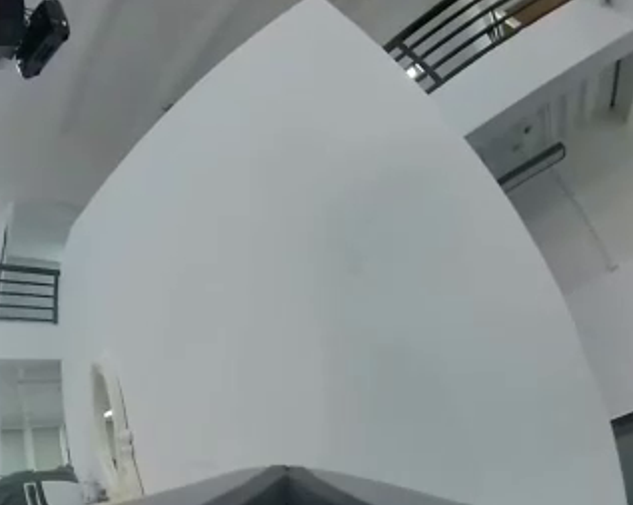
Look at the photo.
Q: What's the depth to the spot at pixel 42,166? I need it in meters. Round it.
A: 4.2
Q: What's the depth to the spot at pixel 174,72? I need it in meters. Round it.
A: 4.2
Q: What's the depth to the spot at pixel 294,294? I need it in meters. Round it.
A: 0.6
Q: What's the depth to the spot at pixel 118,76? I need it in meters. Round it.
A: 3.9
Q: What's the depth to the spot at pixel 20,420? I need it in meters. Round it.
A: 3.9
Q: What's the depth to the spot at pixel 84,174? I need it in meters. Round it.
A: 4.7
